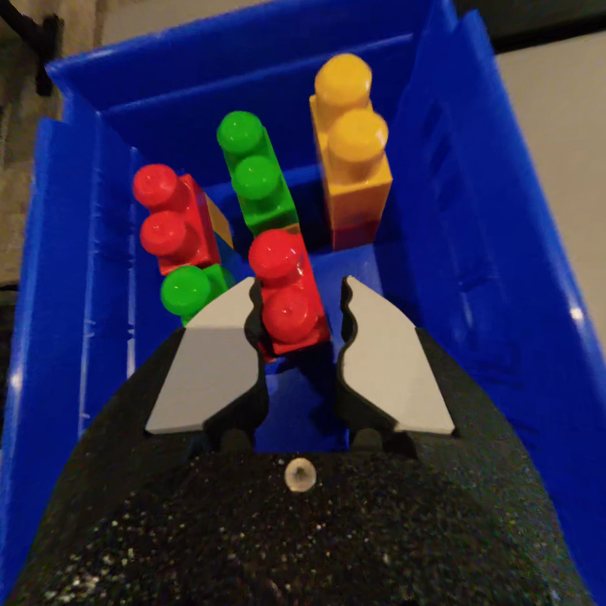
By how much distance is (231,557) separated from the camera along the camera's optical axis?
0.040m

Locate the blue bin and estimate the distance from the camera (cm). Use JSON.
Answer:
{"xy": [459, 203], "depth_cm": 12.8}

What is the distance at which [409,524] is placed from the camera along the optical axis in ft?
0.144

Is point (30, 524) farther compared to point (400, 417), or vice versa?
point (30, 524)

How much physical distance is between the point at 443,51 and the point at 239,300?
15.7 centimetres

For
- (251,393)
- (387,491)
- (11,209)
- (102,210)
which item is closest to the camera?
(387,491)

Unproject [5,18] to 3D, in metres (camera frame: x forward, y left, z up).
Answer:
(1.298, 1.517, 1.451)

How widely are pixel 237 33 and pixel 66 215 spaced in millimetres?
130

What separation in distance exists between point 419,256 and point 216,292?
0.134 meters

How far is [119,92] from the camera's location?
0.152 metres

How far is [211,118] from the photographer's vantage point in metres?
0.171

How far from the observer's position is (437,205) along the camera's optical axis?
14.7cm

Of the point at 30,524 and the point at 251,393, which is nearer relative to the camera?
the point at 251,393

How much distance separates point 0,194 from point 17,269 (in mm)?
468

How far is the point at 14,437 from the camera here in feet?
0.330

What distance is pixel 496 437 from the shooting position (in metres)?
0.061

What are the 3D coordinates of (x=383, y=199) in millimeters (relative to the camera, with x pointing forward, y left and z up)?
(140, -45, 57)

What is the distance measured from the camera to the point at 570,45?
0.691ft
